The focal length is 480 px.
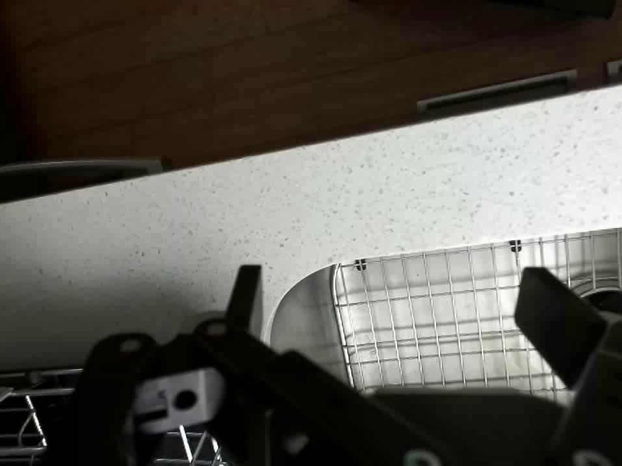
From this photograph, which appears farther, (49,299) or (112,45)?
(112,45)

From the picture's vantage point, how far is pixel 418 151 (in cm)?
35.6

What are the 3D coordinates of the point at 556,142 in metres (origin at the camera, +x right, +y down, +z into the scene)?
(0.171, -0.063, 0.335)

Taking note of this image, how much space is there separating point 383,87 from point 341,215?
3.128 feet

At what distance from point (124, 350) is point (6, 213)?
17.17 inches

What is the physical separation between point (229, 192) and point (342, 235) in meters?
0.101

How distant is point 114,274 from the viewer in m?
0.448

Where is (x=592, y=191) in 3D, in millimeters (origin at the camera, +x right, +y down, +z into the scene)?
(197, -29, 339)

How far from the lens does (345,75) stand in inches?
49.58

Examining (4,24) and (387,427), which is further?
(4,24)

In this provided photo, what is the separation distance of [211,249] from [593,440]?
367 mm

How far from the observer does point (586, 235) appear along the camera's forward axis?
0.563 metres

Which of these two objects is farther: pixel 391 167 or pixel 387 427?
pixel 391 167

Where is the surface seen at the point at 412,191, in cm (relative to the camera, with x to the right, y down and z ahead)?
(7.7, -3.2, 36.6)

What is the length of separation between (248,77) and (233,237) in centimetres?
101.1

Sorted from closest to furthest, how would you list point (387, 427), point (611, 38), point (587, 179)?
point (387, 427), point (587, 179), point (611, 38)

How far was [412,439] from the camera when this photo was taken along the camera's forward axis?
0.246 feet

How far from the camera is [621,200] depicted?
0.337 metres

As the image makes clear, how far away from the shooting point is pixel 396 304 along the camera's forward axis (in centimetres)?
63.5

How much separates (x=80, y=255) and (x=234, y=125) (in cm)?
96.7

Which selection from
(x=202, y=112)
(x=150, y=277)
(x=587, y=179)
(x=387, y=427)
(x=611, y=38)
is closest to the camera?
(x=387, y=427)

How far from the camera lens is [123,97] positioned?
141.2 centimetres

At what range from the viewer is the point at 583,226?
34.7 cm
